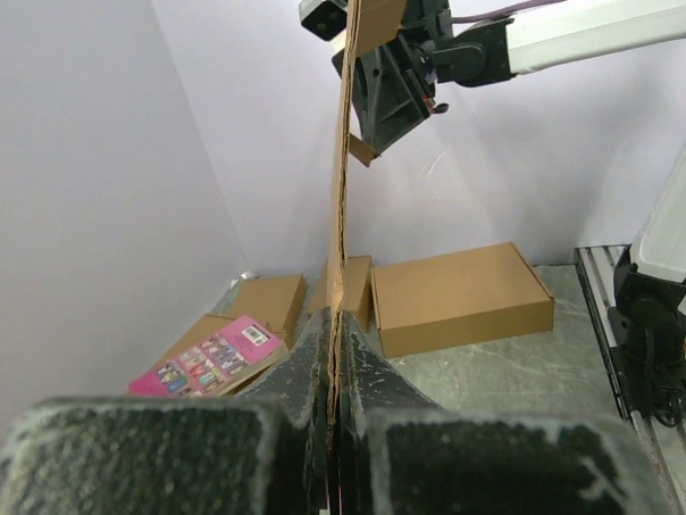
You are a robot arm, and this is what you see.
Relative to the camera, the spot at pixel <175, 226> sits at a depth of 85.1 centimetres.
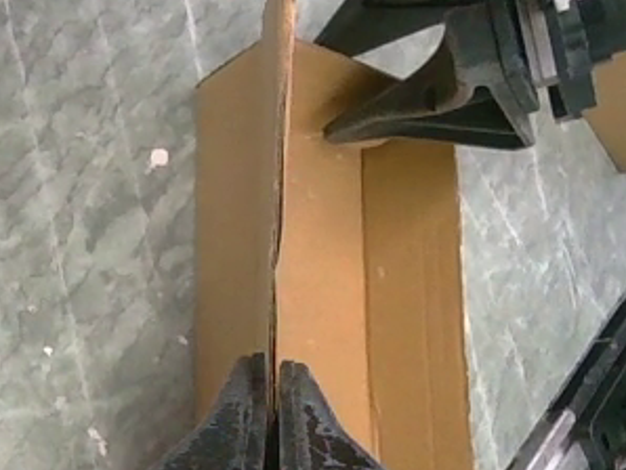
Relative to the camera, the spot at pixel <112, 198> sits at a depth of 28.9 centimetres.
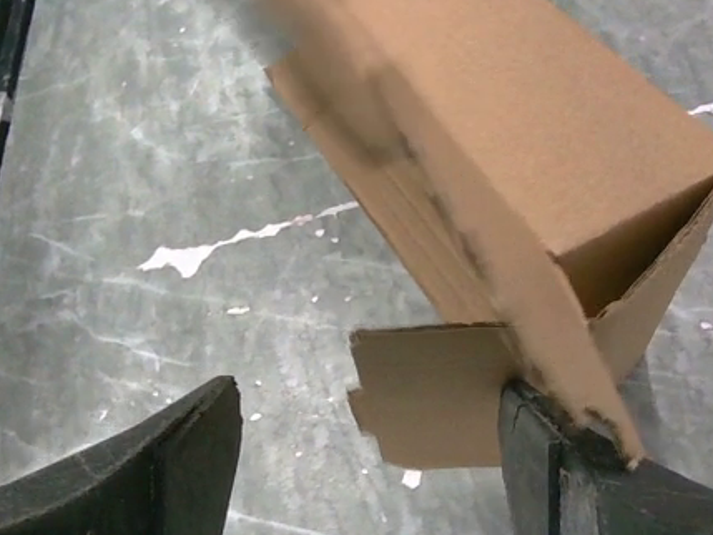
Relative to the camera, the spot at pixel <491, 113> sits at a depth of 15.5 centimetres.
